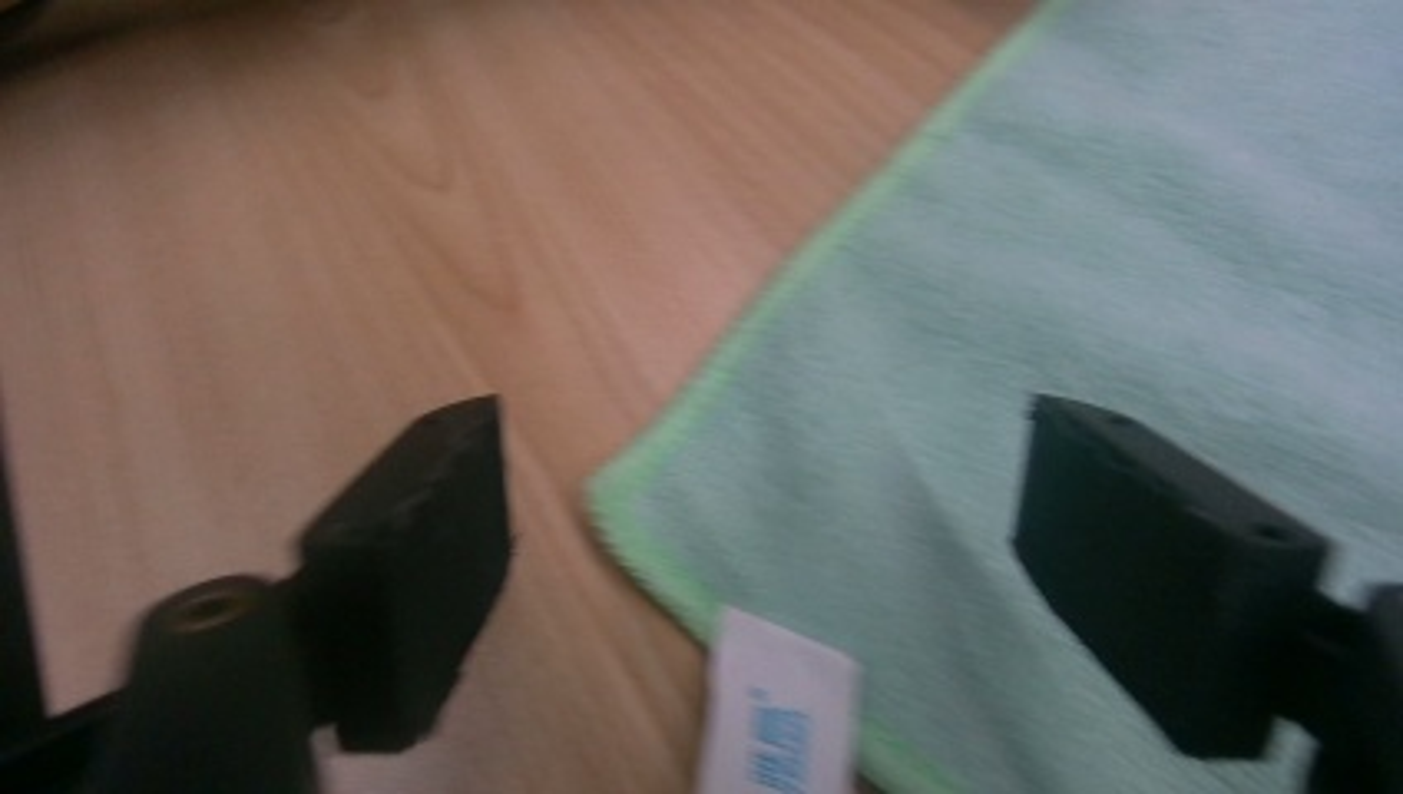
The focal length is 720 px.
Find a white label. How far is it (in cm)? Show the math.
Location: (769, 696)
Edges: (708, 699), (859, 714)
Apparent span = √((859 - 708)² + (714 - 699)²) = 152 px
True span ≈ 2.4 cm
Distance = focal length · true span / apparent span = 720 · 2.4 / 152 = 11.4 cm
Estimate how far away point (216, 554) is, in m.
0.13
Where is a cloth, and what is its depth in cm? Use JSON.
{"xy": [1073, 282], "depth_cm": 14.6}
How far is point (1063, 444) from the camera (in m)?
0.08
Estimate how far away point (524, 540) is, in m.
0.13
